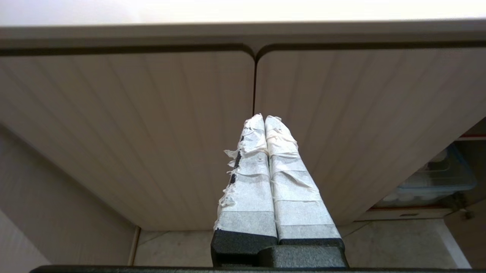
**Need the farther of the point at x=390, y=108 and the point at x=440, y=234 from the camera.
1. the point at x=440, y=234 2. the point at x=390, y=108**
1

**Of the point at x=461, y=199 and the point at x=56, y=202, which lies nearer to the camera?
1. the point at x=56, y=202 2. the point at x=461, y=199**
1

**What's the distance from my viewpoint to the point at x=407, y=236?
1. 185.7 centimetres 2. 334.2 centimetres 3. 57.3 centimetres 4. 103.1 centimetres**
4

